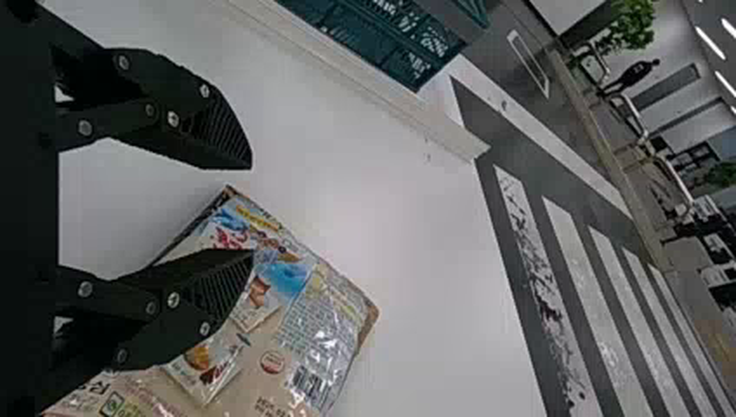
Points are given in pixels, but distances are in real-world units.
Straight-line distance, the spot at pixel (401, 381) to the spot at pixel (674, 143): one thousand five hundred thirty centimetres.
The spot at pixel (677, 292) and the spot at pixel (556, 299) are four hundred nine centimetres apart.
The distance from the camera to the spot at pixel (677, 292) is five hundred nineteen centimetres.
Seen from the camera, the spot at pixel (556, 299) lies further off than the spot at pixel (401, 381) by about two hundred fourteen centimetres.
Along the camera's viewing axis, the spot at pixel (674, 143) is one thousand two hundred two centimetres out.
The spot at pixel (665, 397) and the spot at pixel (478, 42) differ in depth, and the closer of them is the spot at pixel (665, 397).
